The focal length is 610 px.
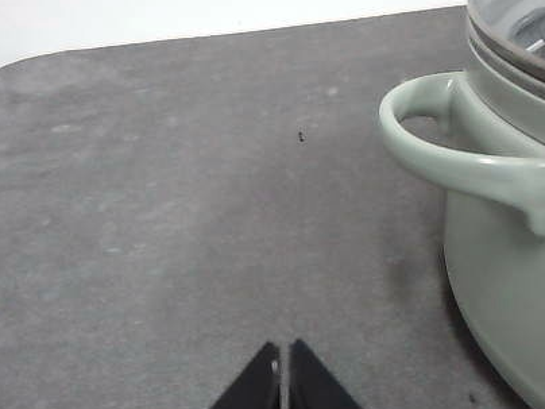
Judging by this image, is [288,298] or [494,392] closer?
[494,392]

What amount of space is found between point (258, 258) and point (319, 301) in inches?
2.10

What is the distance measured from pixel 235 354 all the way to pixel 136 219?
0.148 meters

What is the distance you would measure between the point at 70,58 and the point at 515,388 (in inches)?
26.00

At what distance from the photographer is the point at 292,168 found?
0.439 m

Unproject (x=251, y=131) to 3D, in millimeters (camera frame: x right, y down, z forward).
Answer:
(-17, -59, 498)

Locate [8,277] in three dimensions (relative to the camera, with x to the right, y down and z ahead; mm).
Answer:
(-156, 43, 370)

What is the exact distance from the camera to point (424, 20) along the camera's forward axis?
68.1 cm

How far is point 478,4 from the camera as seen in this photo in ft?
0.750

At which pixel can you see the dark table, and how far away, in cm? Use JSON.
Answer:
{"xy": [113, 239], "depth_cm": 39.0}

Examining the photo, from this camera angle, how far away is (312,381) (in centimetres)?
10.7

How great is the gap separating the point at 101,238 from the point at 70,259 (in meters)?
0.024

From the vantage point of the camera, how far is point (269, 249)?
0.360m

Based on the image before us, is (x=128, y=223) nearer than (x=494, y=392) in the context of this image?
No

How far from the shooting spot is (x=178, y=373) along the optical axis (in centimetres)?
28.7

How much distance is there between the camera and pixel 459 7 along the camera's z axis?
0.707 m

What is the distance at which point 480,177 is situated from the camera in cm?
16.9

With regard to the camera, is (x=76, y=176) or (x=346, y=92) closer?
(x=76, y=176)
